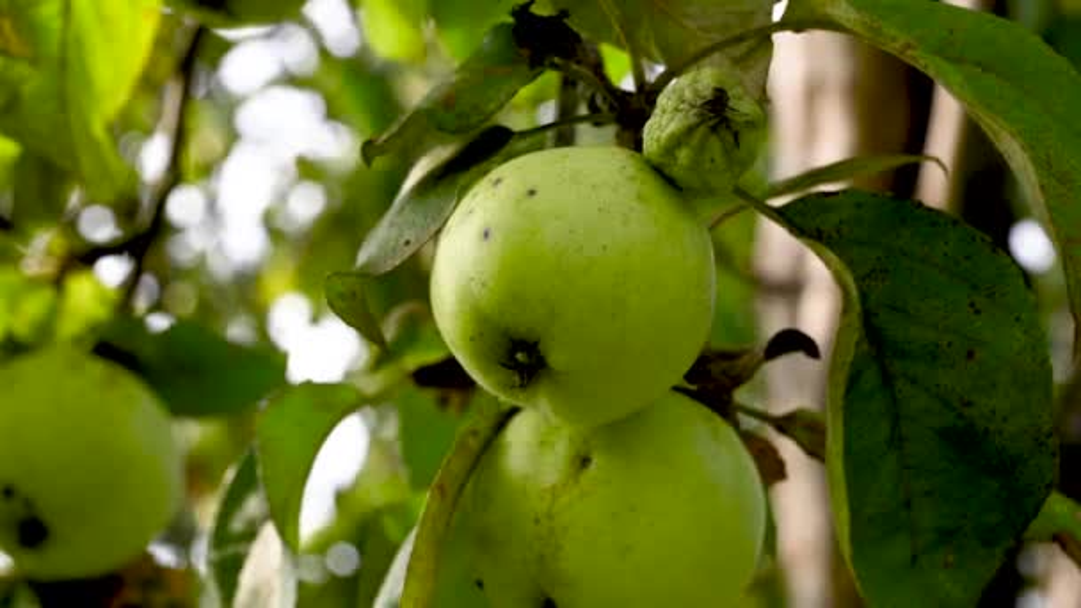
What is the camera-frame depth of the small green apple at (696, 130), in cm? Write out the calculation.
Edges: (704, 65), (704, 197)
Actual size across the view ≈ 3.0 cm
Size in pixels = 197 − 65 = 132 px
Focal length ≈ 4930 px
Depth = focal length × actual size ÷ size in pixels = 4930 × 3.0 ÷ 132 = 112.0 cm
